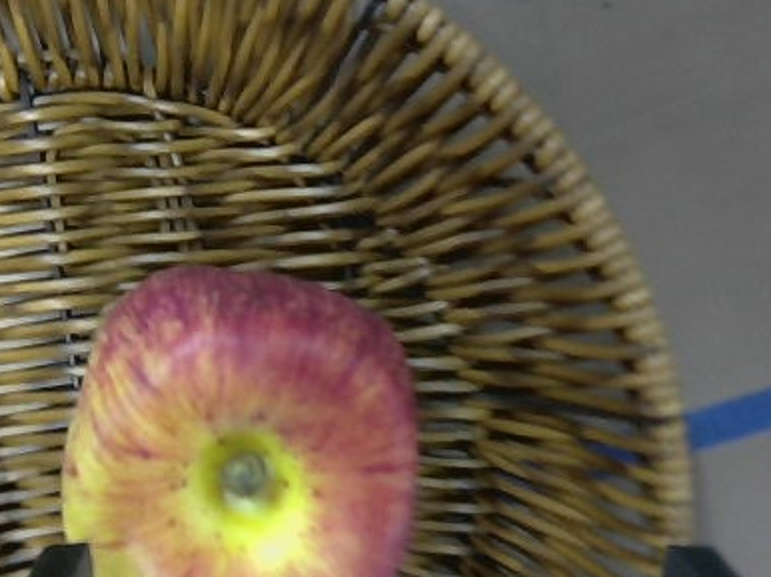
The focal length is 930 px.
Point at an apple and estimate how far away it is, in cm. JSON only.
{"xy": [242, 456], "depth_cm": 17.6}
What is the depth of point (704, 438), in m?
0.237
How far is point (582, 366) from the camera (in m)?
0.211
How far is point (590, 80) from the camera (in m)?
0.223
